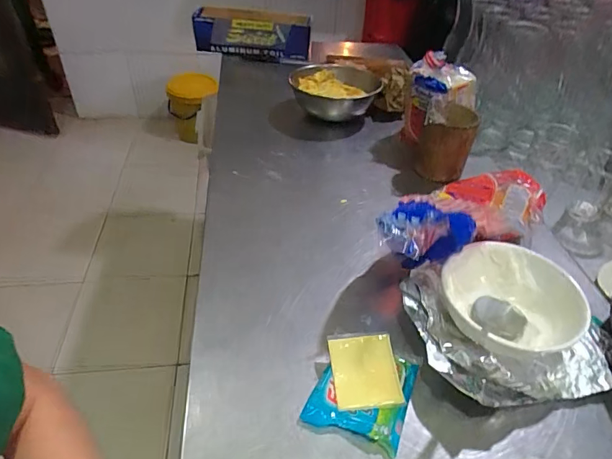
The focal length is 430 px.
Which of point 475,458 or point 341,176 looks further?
point 341,176

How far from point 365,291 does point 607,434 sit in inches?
13.08

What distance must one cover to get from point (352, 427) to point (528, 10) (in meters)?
1.076

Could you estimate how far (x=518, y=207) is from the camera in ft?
2.375

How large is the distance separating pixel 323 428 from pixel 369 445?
0.052m

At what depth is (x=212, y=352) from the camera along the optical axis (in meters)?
0.570

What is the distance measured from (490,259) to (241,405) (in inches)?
15.25

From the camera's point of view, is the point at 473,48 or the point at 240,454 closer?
the point at 240,454

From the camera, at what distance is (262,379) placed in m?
0.537

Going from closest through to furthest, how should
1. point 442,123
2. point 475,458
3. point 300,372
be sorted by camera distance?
1. point 475,458
2. point 300,372
3. point 442,123

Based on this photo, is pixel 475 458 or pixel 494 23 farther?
pixel 494 23

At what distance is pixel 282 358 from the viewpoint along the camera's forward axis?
1.823 ft

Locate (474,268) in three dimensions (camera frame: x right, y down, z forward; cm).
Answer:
(23.7, 5.5, 60.7)

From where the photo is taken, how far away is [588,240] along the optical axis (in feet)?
2.663

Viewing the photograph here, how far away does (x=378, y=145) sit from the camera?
0.979m

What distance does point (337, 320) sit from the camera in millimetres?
600

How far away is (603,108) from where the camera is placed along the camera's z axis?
1030 millimetres

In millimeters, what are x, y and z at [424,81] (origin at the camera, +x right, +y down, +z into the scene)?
(252, -316, 919)

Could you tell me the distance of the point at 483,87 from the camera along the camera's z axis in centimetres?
108.5

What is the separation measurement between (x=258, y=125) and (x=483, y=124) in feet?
2.023

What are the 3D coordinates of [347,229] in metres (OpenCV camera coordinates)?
(0.073, 0.001, 0.759)

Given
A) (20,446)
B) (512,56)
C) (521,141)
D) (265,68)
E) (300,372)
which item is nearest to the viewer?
(20,446)

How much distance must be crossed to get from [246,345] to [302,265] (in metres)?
0.170
